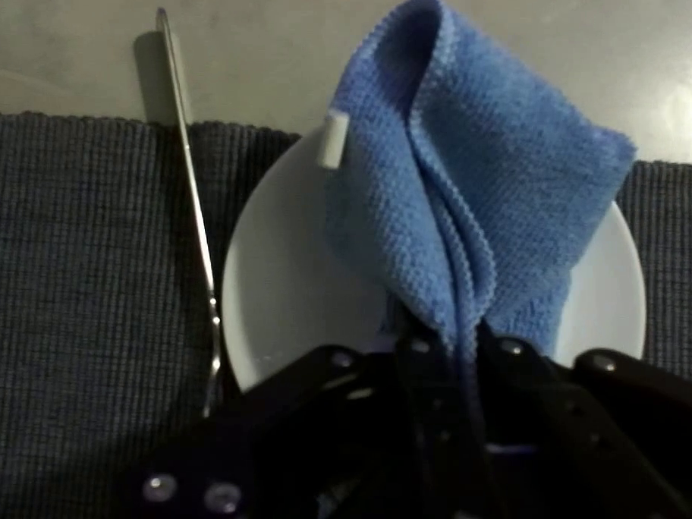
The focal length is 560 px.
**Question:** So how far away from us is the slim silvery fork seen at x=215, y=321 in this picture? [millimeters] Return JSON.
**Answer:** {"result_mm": 190}

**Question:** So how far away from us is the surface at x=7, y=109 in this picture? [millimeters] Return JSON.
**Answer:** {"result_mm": 201}

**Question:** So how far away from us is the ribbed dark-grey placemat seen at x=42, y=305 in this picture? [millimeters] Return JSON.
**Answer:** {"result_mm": 192}

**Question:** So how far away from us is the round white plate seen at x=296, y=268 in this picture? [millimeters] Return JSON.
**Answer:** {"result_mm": 187}

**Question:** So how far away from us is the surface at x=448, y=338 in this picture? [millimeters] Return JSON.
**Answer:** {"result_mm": 133}

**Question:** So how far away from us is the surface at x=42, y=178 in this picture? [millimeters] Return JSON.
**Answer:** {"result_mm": 197}

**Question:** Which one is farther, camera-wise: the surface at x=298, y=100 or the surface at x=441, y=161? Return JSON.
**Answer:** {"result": "surface at x=298, y=100"}

